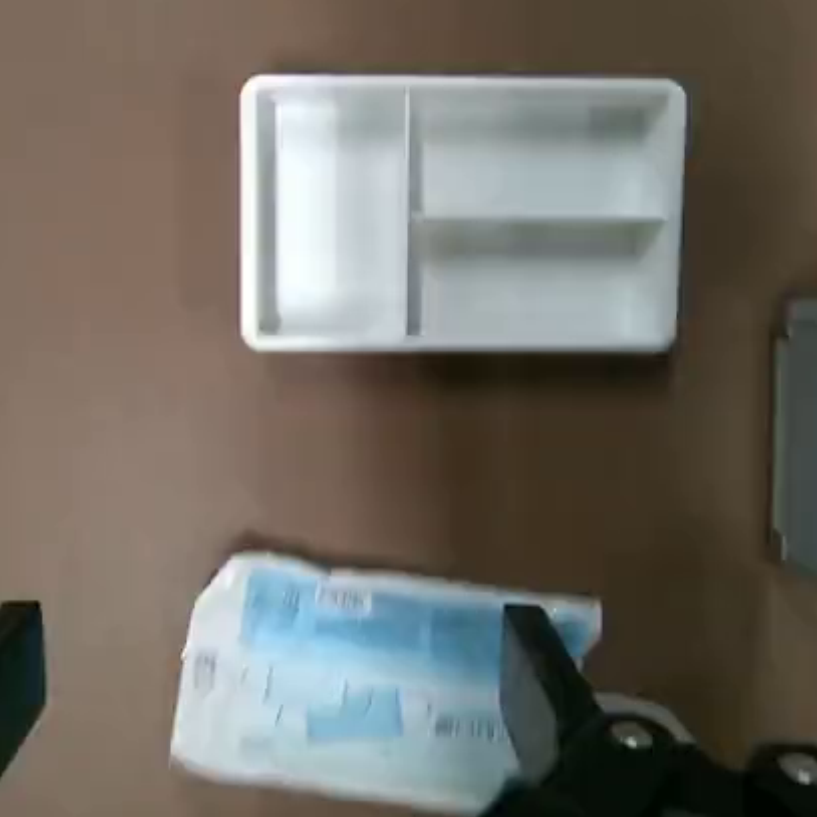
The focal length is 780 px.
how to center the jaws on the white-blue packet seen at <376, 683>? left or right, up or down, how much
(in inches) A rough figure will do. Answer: Right by 1 inch, then down by 7 inches
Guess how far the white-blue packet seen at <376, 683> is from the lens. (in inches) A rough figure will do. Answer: 18 inches
